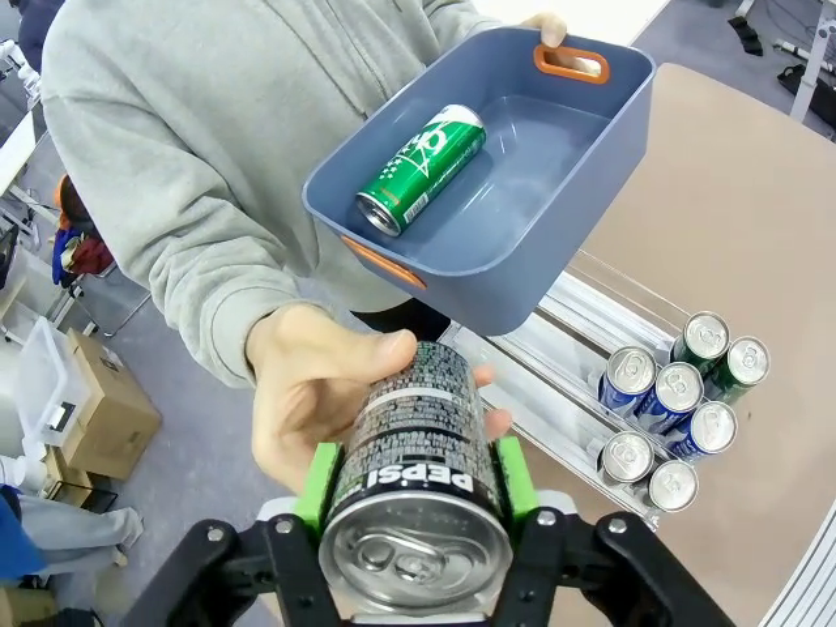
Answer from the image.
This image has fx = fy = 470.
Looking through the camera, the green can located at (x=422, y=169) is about 38.5 centimetres away.
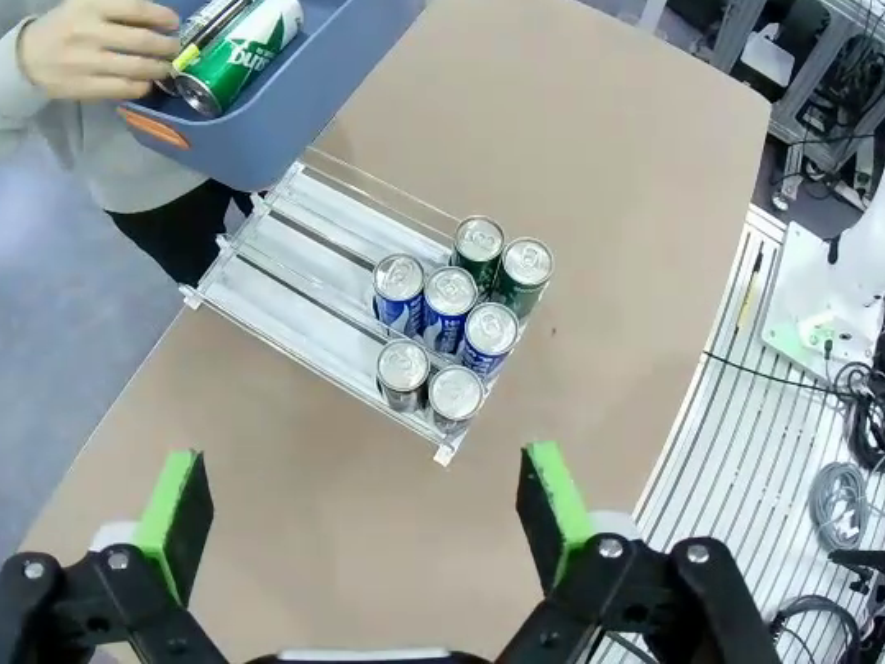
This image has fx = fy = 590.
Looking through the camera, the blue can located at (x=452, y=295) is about 56.3 centimetres away.
